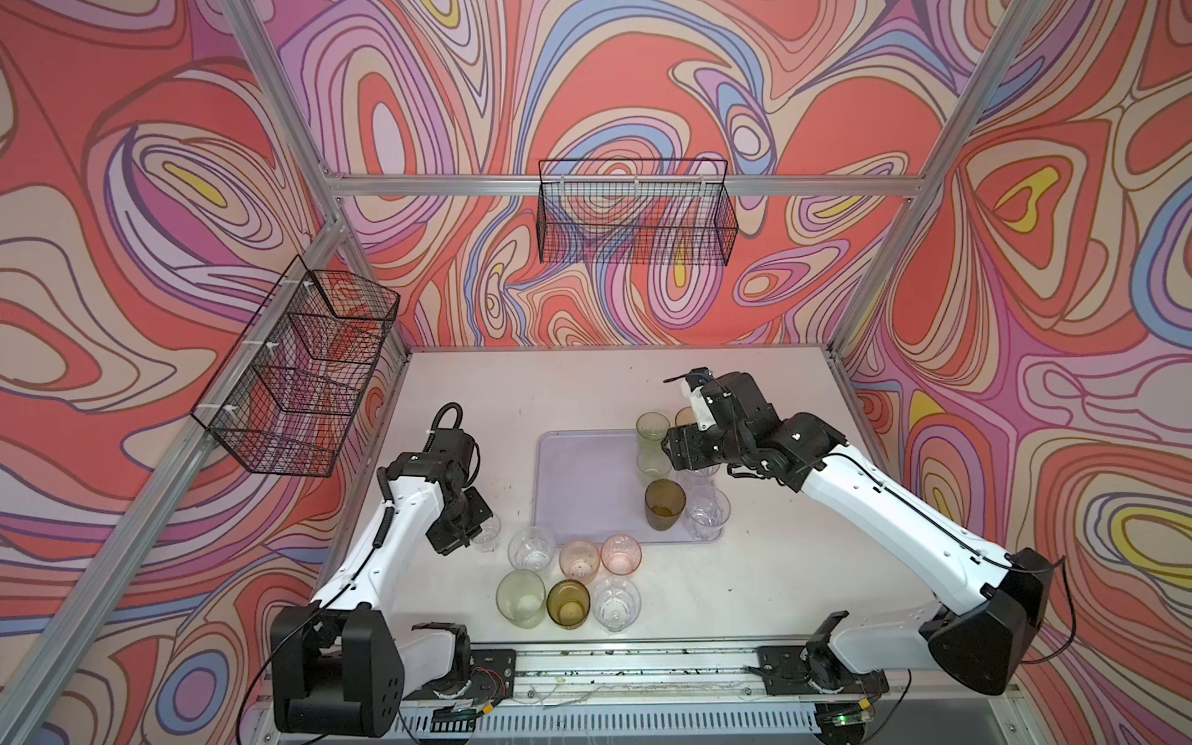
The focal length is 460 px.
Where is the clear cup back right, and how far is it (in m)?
(694, 478), 0.967 m
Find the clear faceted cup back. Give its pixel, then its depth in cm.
(709, 513), 92.2 cm
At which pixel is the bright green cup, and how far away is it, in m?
(654, 426), 0.979 m
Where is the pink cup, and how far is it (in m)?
(621, 554), 0.870 m
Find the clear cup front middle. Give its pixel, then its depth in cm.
(618, 601), 82.4 cm
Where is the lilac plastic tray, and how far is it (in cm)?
(587, 484), 96.3 cm
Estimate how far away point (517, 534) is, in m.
0.815
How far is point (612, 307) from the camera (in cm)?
117.7
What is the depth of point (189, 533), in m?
0.638
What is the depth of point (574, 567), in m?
0.863
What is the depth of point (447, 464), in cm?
60.0
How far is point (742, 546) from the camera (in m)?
0.893
